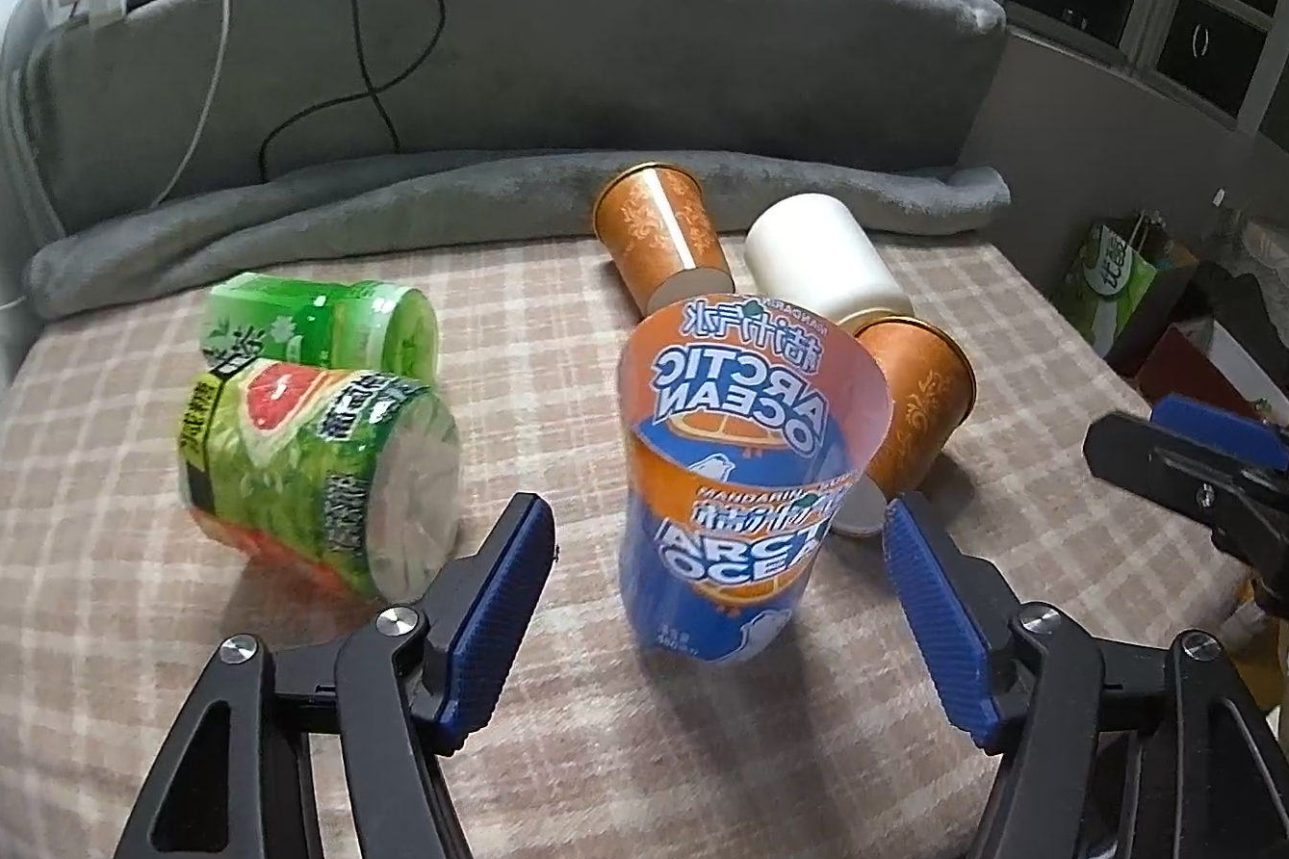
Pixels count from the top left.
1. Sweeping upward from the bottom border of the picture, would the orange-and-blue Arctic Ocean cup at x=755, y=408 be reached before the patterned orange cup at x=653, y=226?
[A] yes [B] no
A
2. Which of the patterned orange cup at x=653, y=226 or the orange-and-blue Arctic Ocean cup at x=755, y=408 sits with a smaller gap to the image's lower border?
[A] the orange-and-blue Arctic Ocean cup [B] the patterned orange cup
A
